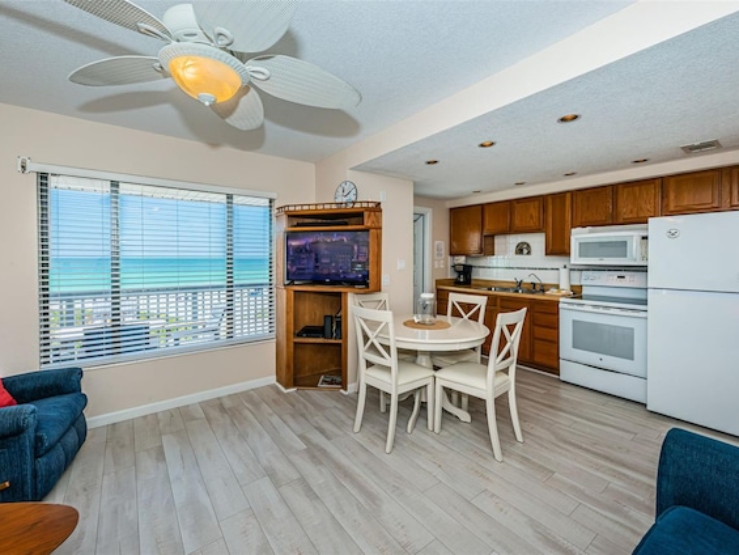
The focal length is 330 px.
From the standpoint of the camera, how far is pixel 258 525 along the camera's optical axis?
170cm

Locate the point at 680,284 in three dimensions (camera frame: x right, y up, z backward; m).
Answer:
(2.62, -0.06, -2.83)

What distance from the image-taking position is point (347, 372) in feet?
11.1

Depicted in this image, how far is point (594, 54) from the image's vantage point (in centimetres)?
163

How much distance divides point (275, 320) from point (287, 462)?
1742mm

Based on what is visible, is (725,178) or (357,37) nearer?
(357,37)

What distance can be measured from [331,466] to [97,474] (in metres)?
1.49

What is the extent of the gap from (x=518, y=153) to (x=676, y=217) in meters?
1.43

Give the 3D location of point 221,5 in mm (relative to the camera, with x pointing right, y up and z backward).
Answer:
(-468, 856, -1038)

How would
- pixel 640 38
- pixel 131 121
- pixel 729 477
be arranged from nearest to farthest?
1. pixel 729 477
2. pixel 640 38
3. pixel 131 121

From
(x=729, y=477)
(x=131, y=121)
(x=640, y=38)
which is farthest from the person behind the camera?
(x=131, y=121)

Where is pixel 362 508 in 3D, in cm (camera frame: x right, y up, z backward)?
(-4, -127, -182)

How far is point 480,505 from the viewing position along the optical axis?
1.85 meters

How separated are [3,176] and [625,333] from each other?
5375mm

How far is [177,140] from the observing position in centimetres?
304

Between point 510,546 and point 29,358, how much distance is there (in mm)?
3455

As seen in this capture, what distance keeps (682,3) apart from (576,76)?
41 cm

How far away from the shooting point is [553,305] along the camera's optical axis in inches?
152

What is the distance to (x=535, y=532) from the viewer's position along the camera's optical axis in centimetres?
168

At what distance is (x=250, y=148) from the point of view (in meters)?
3.32

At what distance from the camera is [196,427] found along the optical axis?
8.85ft

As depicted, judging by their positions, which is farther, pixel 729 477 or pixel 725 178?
pixel 725 178

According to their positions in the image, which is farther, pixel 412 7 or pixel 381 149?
pixel 381 149
